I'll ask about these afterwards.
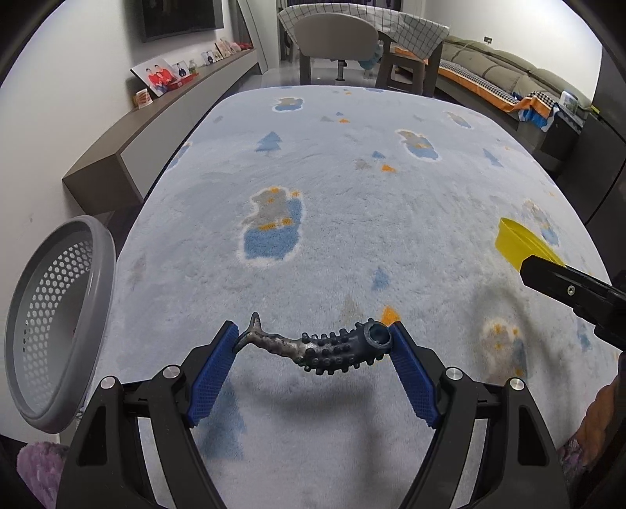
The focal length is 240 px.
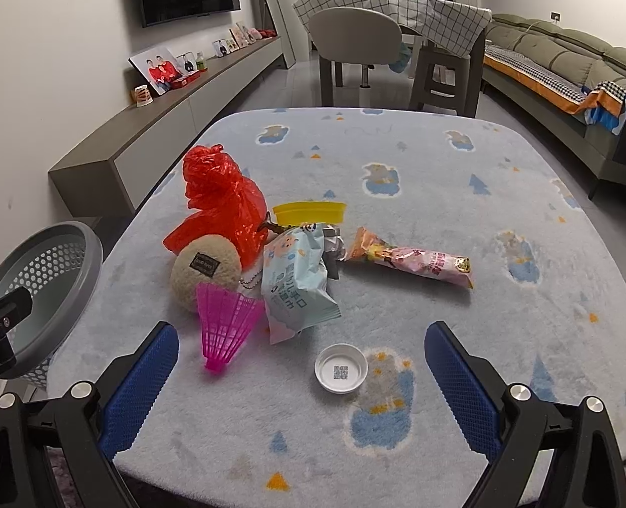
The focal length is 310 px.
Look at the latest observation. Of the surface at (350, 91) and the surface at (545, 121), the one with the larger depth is the surface at (350, 91).
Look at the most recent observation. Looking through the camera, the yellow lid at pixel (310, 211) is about 29.4 cm away.
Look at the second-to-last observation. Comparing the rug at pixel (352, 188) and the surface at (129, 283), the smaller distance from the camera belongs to the surface at (129, 283).
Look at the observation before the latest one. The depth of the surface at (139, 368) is 12.4 cm.
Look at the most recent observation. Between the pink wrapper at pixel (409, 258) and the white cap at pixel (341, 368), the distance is 12.2 cm.
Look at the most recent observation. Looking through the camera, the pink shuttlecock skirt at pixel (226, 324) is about 21.9 cm away.
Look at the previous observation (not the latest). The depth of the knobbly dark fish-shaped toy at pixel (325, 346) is 10.3 cm.
